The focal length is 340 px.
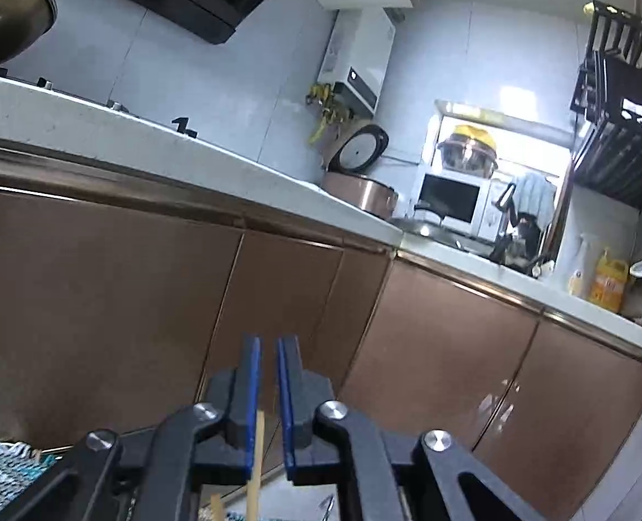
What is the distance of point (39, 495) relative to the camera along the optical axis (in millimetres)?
38

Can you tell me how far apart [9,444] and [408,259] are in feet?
3.05

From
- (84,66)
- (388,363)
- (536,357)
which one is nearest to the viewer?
(84,66)

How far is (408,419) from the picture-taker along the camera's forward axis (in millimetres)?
879

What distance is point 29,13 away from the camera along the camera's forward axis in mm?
222

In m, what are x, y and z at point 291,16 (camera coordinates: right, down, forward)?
(-0.074, -0.921, 1.049)

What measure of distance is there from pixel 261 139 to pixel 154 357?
0.96 metres

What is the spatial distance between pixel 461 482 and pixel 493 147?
1.58 metres

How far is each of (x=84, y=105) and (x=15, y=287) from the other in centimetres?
16.5

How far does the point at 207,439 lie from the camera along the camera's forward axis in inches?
2.84

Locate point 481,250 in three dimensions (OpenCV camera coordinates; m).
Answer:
(0.662, -0.037, 1.284)

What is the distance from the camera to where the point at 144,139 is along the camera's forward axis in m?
0.26

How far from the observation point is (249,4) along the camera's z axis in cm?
73.3

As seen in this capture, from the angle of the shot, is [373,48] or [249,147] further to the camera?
[373,48]

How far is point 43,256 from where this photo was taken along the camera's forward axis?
215mm

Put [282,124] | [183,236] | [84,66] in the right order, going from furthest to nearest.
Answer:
[282,124]
[84,66]
[183,236]

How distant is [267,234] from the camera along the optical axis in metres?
0.46

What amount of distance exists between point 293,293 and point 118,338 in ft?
1.02

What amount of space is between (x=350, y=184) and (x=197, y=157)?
105.6cm

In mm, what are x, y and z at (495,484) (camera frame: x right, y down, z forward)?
(40, 47, 54)

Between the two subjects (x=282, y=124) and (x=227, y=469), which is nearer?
(x=227, y=469)

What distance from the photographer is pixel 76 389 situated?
27.5 cm

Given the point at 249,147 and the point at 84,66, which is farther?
the point at 249,147
